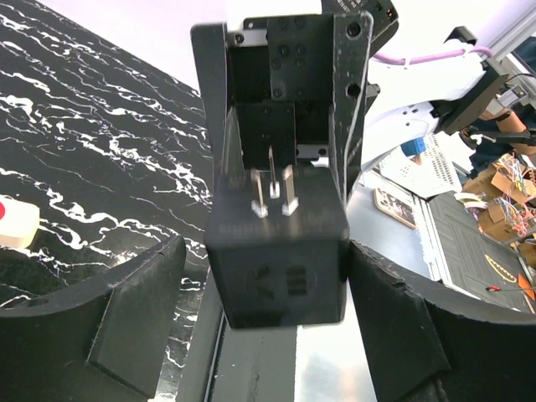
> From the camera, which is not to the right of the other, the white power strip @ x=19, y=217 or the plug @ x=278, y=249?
the white power strip
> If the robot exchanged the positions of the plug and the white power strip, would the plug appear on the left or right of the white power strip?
left
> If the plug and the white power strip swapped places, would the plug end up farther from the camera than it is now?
yes
